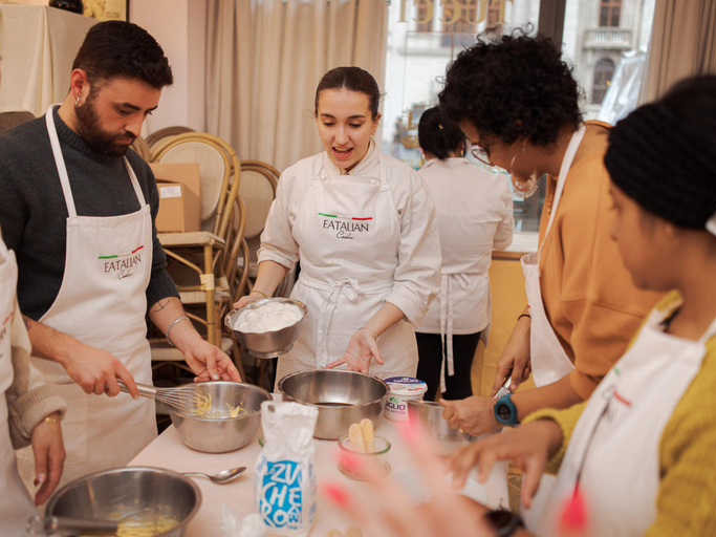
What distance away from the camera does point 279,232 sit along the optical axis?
202 cm

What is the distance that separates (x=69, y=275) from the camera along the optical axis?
130cm

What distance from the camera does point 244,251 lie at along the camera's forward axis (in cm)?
328

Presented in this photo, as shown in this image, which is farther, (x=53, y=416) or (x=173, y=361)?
(x=173, y=361)

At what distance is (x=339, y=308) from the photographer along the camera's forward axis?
1.88m

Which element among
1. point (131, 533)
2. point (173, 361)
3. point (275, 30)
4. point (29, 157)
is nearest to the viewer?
point (131, 533)

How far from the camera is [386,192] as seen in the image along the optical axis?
188 centimetres

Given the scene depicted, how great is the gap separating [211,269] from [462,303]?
3.87 ft

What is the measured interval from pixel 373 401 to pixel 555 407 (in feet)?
1.21

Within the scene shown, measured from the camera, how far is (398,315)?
1.79 metres

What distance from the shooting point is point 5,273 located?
2.95 feet

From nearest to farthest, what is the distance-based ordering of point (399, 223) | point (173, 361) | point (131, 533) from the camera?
point (131, 533), point (399, 223), point (173, 361)

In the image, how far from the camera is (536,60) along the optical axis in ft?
3.82

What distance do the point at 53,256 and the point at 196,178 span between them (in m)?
1.76

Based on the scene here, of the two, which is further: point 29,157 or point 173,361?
point 173,361

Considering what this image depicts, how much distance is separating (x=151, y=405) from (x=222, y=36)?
2.76 meters

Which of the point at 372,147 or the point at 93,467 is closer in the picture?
the point at 93,467

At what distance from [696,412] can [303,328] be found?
1.40 metres

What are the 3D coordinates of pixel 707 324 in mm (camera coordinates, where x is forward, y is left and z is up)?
(718, -422, -68)

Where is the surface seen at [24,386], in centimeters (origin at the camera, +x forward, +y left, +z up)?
(102, 59, -21)

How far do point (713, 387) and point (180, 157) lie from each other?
302 cm

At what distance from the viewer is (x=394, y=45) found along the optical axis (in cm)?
376

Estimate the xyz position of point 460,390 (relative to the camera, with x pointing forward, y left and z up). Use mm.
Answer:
(2741, -478, -569)
